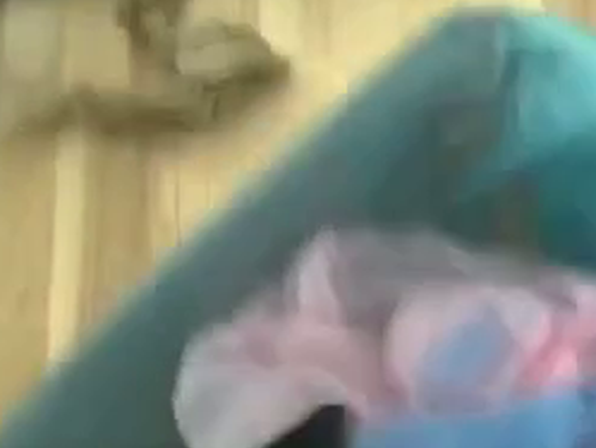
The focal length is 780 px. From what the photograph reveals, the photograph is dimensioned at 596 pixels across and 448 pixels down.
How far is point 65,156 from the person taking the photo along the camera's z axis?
0.519 m

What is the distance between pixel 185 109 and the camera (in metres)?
0.507

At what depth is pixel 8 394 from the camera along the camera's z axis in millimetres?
464

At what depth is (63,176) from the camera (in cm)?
51.4

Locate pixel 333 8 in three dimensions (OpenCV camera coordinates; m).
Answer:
(0.025, -0.136, 0.512)

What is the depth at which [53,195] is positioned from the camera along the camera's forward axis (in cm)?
51.0

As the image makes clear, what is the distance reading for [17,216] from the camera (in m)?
0.511

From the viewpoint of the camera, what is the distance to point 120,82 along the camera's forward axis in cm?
53.1

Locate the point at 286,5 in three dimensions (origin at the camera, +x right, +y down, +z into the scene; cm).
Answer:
(-0.5, -13.9, 52.2)

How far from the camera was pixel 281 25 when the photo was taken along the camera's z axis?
51.7cm

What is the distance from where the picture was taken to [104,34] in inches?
21.63

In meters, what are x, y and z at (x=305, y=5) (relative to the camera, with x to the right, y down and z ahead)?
(0.007, -0.139, 0.518)

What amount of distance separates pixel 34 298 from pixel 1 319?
0.023 metres
